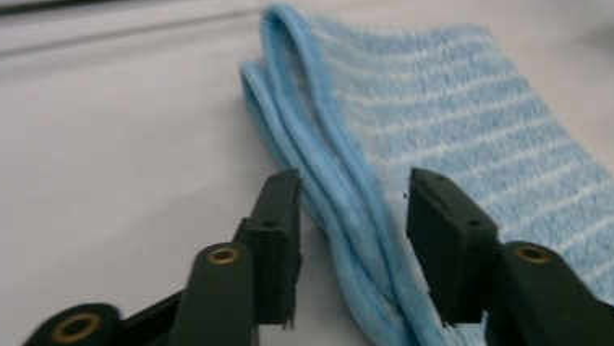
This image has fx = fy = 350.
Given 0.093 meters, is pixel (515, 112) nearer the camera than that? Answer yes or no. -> no
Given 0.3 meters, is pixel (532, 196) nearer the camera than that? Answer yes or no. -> yes
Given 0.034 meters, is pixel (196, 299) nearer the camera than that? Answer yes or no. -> no
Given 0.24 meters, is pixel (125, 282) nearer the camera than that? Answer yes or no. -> yes
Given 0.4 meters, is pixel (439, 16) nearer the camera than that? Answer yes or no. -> yes
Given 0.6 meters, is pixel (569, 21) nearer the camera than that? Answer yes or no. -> yes
